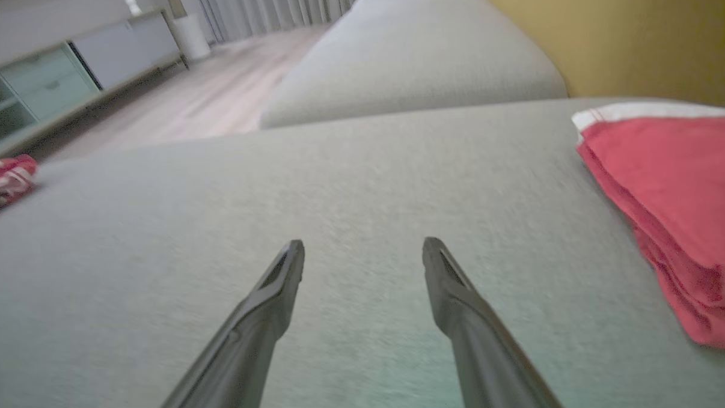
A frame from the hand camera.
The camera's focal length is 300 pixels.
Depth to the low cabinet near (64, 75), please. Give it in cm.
~172.4 centimetres.
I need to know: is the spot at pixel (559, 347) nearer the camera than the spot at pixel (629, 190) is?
Yes.
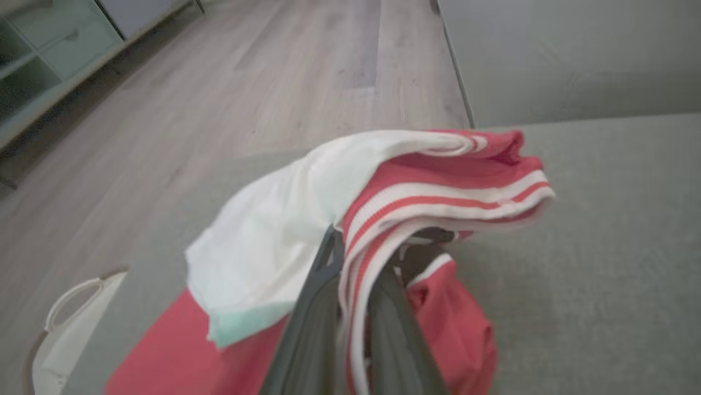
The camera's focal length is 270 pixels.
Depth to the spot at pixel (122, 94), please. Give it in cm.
~141.1 centimetres.
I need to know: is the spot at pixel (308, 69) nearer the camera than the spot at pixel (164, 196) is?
No.
